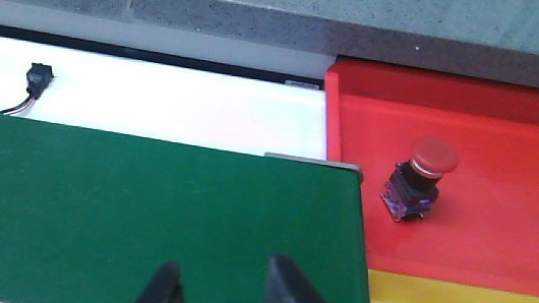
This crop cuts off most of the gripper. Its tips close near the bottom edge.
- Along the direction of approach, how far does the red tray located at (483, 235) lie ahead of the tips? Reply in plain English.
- The red tray: 11.1 inches.
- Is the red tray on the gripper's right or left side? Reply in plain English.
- Right, no doubt.
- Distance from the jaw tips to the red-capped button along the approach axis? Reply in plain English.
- Around 10.4 inches forward.
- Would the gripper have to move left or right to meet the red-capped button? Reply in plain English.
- I'd say right.
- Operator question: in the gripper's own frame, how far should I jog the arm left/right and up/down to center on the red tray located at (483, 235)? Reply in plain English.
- The gripper should go 8.9 inches right and 5.5 inches down.
